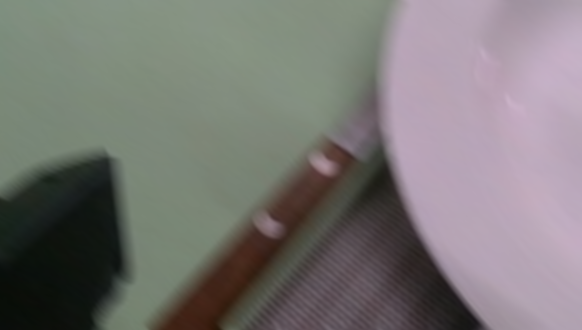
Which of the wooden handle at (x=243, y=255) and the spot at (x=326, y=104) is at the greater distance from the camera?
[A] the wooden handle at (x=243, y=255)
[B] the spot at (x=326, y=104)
[B] the spot at (x=326, y=104)

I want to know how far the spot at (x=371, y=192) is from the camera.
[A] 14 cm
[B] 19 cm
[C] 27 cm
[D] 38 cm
[B] 19 cm

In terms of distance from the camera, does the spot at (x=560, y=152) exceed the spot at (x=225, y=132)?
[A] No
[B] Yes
[A] No

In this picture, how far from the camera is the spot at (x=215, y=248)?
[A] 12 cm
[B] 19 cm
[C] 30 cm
[B] 19 cm

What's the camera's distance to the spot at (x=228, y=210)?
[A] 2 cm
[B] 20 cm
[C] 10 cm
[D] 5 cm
[B] 20 cm

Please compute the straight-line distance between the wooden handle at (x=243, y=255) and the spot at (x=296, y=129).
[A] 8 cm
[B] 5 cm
[B] 5 cm

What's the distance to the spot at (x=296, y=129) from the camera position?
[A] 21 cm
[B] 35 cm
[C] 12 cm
[A] 21 cm

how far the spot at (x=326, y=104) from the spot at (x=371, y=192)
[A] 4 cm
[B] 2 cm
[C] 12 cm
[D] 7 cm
[A] 4 cm

